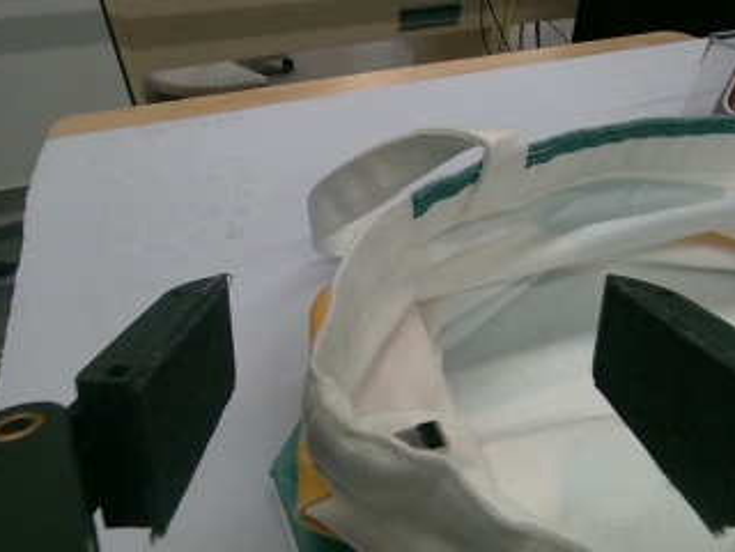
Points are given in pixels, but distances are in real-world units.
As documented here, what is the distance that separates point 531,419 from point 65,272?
0.257 m

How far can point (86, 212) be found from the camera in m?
0.322

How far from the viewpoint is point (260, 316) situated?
0.836 ft

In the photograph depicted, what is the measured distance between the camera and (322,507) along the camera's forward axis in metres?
0.138

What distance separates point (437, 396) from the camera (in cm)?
16.2

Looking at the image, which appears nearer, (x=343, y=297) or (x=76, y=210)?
(x=343, y=297)

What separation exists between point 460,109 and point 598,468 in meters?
0.353

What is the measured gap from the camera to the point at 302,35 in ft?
4.604

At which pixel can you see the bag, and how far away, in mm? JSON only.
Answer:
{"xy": [520, 286], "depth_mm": 231}

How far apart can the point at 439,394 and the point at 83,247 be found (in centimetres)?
24.1

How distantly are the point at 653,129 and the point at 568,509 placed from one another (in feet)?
0.529

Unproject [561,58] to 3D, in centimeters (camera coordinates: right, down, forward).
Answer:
(22.9, -25.6, 58.7)

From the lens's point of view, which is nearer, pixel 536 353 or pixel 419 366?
pixel 419 366

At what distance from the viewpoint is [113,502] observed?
69 millimetres

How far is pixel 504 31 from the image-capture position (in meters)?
1.553

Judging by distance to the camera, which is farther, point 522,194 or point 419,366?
point 522,194

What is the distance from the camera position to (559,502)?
14.9 centimetres

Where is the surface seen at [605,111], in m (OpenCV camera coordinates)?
(0.211, -0.146, 0.442)
